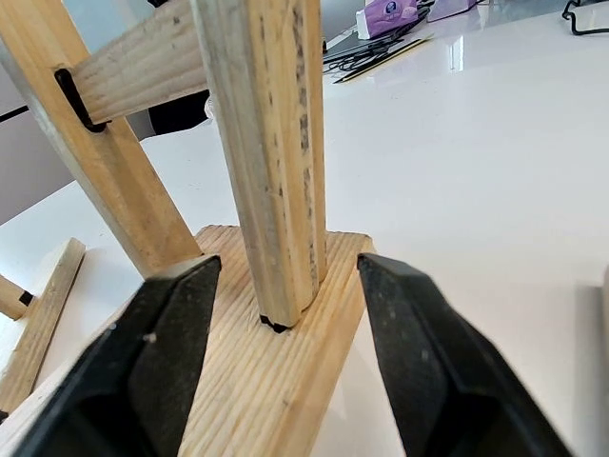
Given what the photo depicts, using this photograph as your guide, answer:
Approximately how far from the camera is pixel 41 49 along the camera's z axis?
0.130 meters

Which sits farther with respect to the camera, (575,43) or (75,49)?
(575,43)

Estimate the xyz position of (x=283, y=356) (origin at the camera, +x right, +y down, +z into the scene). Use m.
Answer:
(-0.006, 0.044, 0.115)

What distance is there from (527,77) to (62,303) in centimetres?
49.3

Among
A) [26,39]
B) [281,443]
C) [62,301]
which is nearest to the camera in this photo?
[281,443]

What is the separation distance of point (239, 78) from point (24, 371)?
0.834ft

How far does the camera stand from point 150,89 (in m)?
0.109

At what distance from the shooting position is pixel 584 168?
0.168 meters

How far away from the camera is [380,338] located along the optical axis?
0.282 feet

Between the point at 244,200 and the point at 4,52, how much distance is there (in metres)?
0.140

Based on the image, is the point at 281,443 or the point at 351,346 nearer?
the point at 281,443

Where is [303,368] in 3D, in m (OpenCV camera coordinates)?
(0.002, 0.046, 0.109)

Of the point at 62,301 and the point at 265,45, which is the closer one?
the point at 265,45

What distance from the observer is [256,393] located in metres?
0.106

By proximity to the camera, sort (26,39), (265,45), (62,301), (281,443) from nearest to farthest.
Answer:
(265,45), (281,443), (26,39), (62,301)

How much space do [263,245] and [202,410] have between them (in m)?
0.066

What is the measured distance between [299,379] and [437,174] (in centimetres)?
17.9

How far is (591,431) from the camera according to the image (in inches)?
3.29

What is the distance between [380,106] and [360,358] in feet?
1.128

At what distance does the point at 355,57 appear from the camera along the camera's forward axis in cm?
65.3

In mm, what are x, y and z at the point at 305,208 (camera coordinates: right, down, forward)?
(3, -13, 104)

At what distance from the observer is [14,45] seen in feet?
0.405

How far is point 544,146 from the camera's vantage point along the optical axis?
0.643 ft
